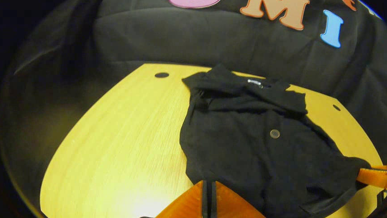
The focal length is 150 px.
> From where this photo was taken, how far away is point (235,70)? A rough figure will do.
About 694 mm
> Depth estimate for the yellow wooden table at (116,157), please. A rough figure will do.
About 209 mm
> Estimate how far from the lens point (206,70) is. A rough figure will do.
About 585 mm
